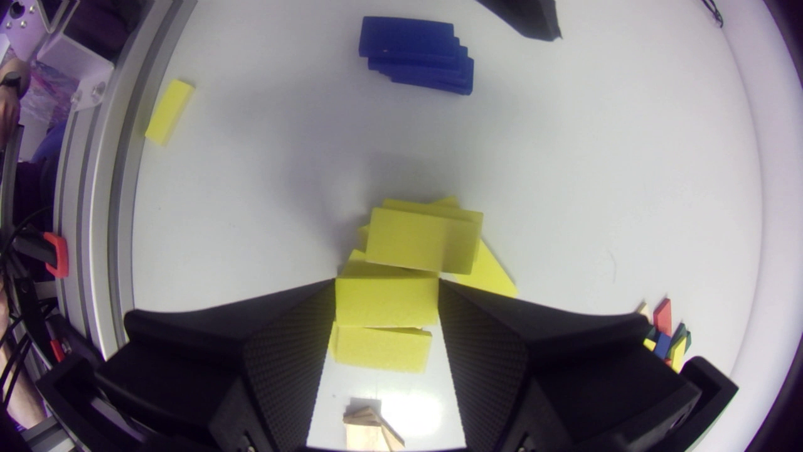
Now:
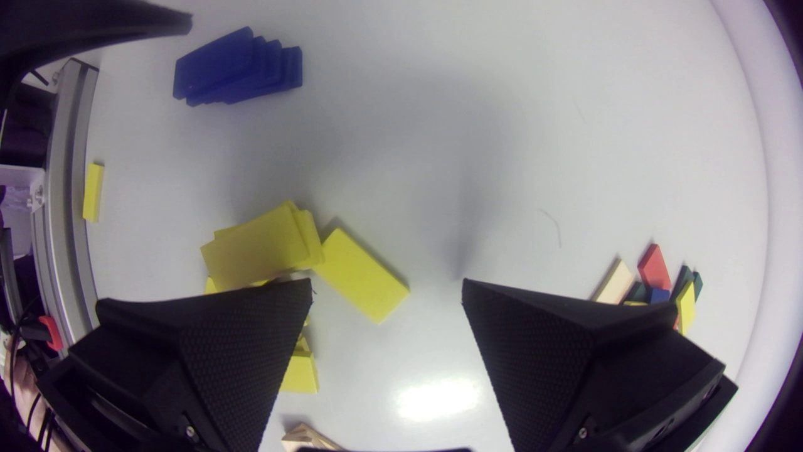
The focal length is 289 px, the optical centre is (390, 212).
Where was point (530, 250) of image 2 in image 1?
[596, 280]
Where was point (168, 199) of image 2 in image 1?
[290, 151]
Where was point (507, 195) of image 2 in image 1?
[593, 235]
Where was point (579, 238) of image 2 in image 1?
[625, 280]
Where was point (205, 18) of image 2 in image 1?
out of view
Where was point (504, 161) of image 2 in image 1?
[596, 208]
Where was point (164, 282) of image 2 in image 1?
[253, 238]
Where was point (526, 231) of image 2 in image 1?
[597, 265]
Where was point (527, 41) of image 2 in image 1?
[624, 121]
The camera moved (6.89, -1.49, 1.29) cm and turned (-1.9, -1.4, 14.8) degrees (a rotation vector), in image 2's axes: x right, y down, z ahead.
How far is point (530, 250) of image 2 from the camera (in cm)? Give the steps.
In image 1: (596, 280)
Lens distortion: too large to triangulate
Depth by eye ≈ 12.3 cm
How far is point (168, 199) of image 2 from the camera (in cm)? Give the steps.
In image 1: (290, 151)
Lens distortion: too large to triangulate
Depth by eye ≈ 12.4 cm
